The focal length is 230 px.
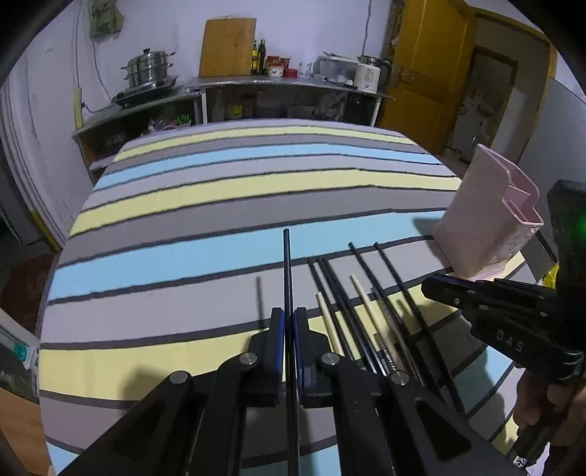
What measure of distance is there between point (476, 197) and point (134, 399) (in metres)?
0.376

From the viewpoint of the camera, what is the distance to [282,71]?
3.453 feet

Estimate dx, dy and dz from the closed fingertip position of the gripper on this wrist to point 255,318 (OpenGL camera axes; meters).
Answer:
(-0.028, -0.014, -0.042)

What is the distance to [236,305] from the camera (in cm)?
17.8

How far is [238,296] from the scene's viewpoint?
18.3cm

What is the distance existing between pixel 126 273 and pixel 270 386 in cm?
19.5

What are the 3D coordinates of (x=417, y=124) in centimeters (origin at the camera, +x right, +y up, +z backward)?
(100.4, 103.7, -134.2)

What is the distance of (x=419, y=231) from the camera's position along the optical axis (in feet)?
0.855

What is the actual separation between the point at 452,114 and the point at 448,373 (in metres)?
2.194

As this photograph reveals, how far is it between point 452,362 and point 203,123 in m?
1.266

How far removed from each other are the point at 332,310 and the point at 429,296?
8.4 centimetres

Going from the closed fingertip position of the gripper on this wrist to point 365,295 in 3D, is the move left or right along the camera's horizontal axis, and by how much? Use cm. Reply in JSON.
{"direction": "right", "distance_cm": 6.7}

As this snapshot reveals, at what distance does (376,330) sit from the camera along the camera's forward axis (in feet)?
0.573

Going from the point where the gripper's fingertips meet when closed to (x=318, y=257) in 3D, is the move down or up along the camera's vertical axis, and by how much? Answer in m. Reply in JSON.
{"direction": "up", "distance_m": 0.034}

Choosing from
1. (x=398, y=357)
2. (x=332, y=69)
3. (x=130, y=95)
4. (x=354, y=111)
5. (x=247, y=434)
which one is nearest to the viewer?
(x=247, y=434)

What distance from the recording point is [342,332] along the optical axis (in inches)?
6.67

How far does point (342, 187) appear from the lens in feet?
0.977

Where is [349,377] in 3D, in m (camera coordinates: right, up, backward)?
(0.020, -0.042, -0.067)

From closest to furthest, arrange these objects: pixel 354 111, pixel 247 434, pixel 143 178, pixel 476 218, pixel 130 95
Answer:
pixel 247 434 → pixel 476 218 → pixel 143 178 → pixel 130 95 → pixel 354 111

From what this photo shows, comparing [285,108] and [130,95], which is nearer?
[130,95]

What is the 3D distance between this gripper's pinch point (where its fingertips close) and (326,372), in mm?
59

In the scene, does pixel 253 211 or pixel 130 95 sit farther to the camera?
pixel 130 95

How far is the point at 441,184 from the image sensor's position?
1.211ft

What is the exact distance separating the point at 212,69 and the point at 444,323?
5.245 feet

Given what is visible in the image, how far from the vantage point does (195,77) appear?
3.301 feet

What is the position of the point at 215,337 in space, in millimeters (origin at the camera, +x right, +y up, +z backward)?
(-57, -63, -158)

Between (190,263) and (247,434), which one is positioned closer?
(247,434)
